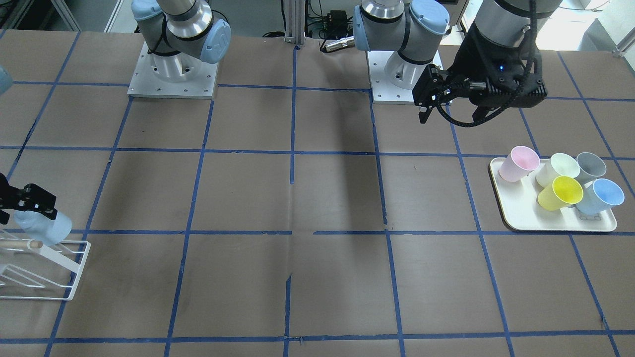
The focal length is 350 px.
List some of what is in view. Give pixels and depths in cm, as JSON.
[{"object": "grey plastic cup", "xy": [592, 167], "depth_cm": 92.5}, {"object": "pink plastic cup", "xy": [521, 160], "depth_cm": 94.0}, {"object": "blue plastic cup on tray", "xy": [598, 198], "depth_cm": 86.1}, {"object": "yellow plastic cup", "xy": [564, 190], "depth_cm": 89.1}, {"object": "pale green plastic cup", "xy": [562, 164], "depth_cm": 92.3}, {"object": "cream plastic tray", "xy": [520, 208], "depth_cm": 91.0}]
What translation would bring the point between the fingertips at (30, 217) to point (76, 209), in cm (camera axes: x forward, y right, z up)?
16.8, -2.6, 0.1
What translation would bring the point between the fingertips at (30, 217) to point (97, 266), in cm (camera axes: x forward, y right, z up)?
10.5, 6.6, -12.3
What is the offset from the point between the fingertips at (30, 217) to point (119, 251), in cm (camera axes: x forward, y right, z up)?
12.2, 10.7, -9.2
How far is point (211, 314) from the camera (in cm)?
75.2
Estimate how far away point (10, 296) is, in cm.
74.5
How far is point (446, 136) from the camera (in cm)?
103.2
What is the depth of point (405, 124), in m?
1.040
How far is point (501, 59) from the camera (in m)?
0.415
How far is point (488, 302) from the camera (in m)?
0.793
